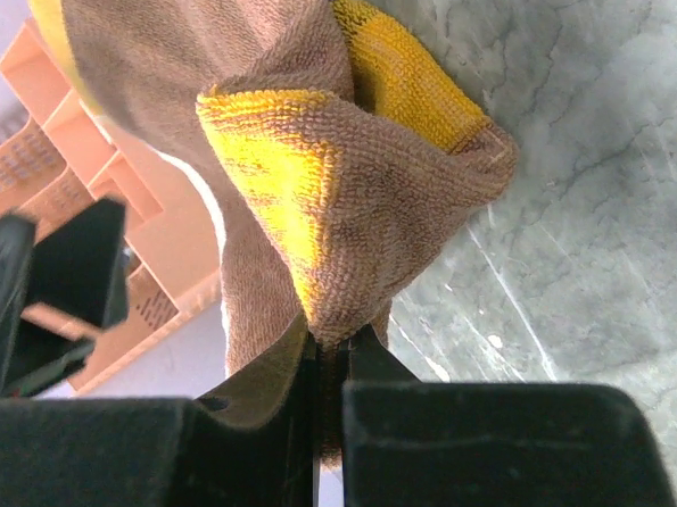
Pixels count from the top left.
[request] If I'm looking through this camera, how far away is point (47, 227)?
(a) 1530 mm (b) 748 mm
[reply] b
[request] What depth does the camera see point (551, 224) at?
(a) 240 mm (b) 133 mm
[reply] b
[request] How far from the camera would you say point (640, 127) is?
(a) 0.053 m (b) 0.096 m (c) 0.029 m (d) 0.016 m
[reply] b
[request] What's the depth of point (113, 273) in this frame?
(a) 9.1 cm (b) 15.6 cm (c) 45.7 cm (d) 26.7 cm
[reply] d
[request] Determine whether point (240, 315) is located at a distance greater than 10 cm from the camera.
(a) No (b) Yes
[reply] b
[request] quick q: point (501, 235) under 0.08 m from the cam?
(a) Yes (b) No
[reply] b
